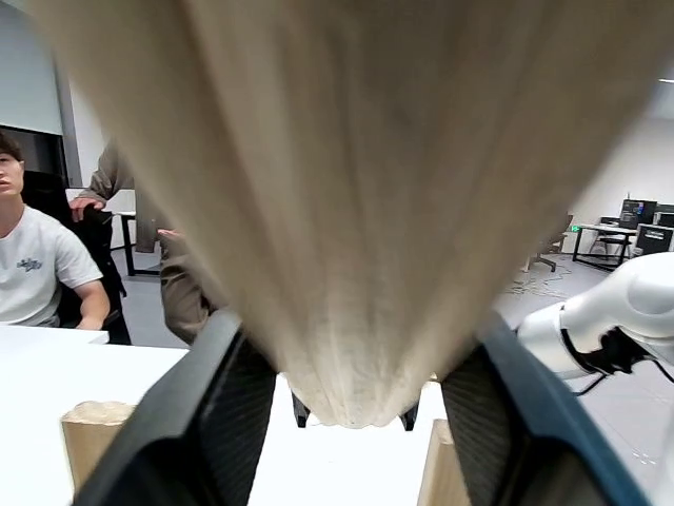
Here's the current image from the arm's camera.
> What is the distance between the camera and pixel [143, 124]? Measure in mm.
36
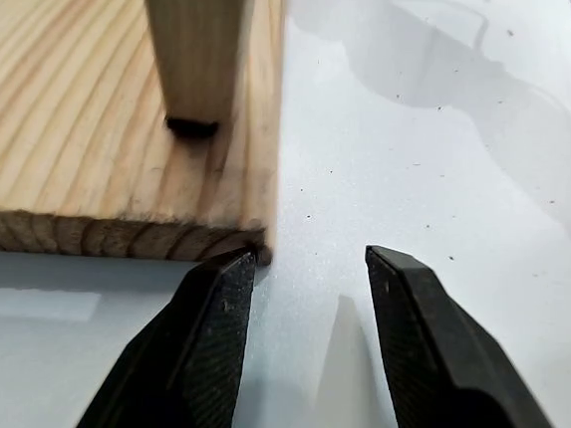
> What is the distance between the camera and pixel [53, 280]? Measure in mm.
101
